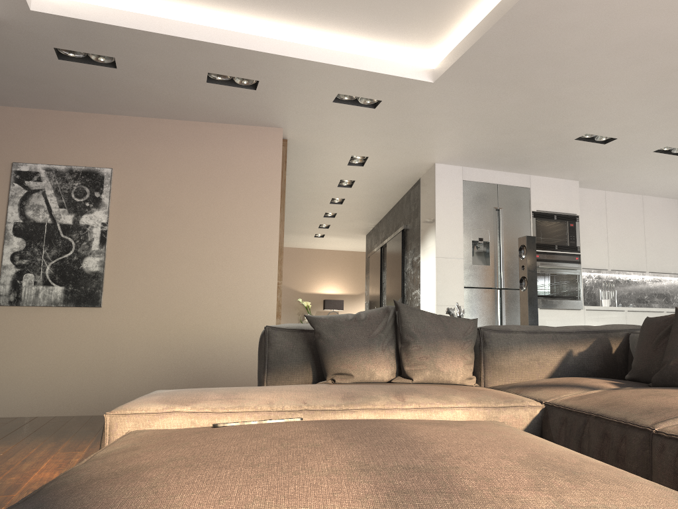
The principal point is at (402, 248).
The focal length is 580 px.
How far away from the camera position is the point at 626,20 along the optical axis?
348 cm

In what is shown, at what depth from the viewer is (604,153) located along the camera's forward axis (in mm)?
5974

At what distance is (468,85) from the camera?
438 centimetres

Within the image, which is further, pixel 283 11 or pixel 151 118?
pixel 151 118

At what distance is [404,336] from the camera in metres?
2.65

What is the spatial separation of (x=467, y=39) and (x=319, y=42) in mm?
1059

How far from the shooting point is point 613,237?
7.42 m

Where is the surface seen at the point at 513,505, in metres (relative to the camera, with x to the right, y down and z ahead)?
(0.15, 0.34, 0.78)

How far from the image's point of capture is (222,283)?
4.99 metres

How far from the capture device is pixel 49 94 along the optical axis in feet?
15.0

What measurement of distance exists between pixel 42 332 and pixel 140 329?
72cm

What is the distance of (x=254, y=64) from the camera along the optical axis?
406 cm

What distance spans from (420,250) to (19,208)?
3.92 meters

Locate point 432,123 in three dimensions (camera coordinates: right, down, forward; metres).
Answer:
(0.26, -1.11, 5.17)

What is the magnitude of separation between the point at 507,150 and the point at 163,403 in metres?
4.59

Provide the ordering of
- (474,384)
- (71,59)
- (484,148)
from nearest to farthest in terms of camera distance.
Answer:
1. (474,384)
2. (71,59)
3. (484,148)

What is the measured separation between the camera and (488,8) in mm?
3689

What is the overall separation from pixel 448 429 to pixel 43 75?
14.4 ft

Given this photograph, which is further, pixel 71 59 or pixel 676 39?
pixel 71 59

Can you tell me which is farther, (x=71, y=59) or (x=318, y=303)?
(x=318, y=303)

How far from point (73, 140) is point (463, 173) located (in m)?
3.77

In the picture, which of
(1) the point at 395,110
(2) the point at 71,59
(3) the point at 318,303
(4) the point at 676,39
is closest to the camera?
(4) the point at 676,39

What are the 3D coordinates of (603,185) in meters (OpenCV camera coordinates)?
(2.48, -0.79, 7.21)
